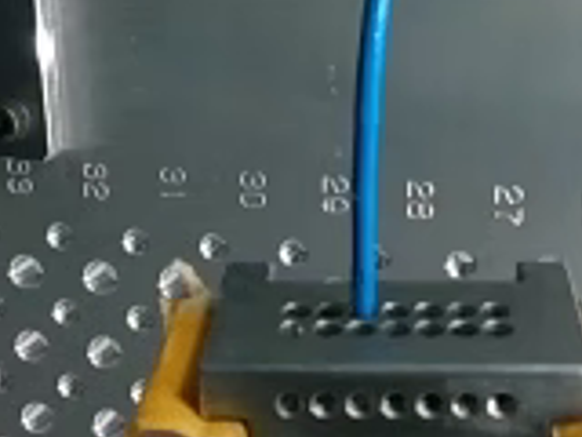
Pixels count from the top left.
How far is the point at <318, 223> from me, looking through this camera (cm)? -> 25.5 cm
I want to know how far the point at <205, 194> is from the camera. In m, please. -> 0.261 m
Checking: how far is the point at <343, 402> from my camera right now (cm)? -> 11.6 cm
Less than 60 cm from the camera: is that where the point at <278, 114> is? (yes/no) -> Yes
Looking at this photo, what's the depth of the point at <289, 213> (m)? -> 0.256 m
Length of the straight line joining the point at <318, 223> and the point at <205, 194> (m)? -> 0.028 m
